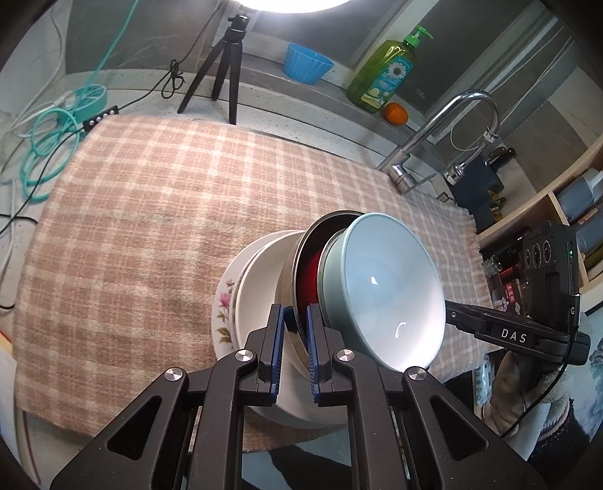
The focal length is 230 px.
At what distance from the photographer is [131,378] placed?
5.43 inches

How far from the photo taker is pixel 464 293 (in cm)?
43.5

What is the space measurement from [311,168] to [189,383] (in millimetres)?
347

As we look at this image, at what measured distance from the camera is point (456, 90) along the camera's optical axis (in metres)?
0.52

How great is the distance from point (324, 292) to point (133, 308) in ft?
0.56

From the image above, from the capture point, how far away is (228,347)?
6.61 inches

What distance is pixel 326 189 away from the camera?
1.136 feet

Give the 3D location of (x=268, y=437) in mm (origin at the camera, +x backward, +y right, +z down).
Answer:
(-162, -27, 175)

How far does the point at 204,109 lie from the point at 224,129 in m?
0.12

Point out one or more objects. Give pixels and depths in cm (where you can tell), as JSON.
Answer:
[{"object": "steel bowl", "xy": [301, 264]}, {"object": "checked cloth", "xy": [150, 210], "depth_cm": 20.9}]

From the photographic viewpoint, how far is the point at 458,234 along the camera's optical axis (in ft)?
1.79

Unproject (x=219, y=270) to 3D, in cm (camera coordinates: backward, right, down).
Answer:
(-22.1, -7.7, 2.0)

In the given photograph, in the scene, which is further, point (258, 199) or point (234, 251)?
point (258, 199)

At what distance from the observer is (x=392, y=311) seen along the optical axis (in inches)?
5.83

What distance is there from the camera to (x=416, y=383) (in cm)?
6.2

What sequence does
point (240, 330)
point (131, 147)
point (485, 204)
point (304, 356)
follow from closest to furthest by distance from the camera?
1. point (304, 356)
2. point (240, 330)
3. point (131, 147)
4. point (485, 204)

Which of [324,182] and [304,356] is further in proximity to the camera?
[324,182]

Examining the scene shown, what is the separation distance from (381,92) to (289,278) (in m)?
0.54
